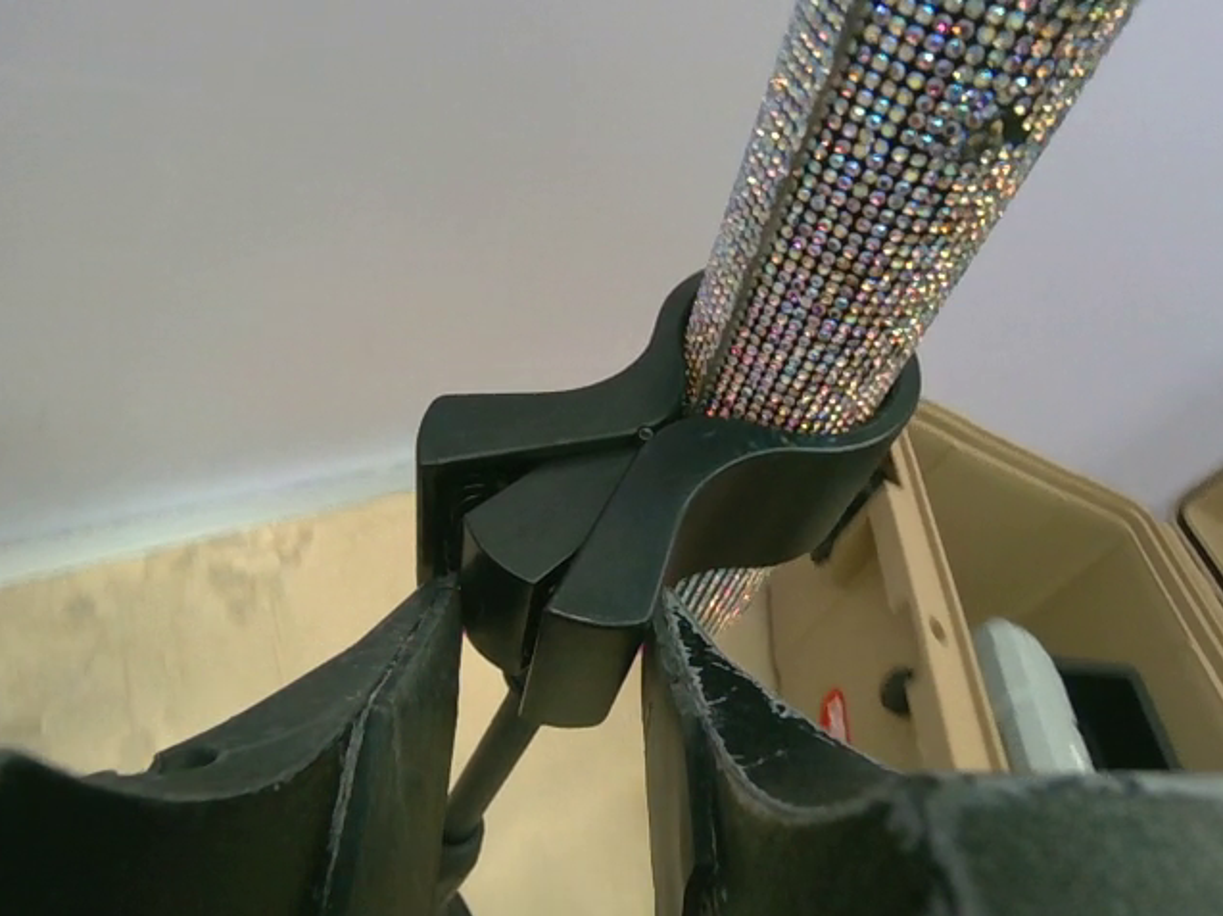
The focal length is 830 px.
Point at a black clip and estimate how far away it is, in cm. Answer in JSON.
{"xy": [594, 494], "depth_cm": 12.6}
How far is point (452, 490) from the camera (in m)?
0.13
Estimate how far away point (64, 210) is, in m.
0.31
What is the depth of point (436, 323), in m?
0.49
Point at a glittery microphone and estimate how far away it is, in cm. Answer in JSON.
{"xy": [922, 91], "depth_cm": 9.5}
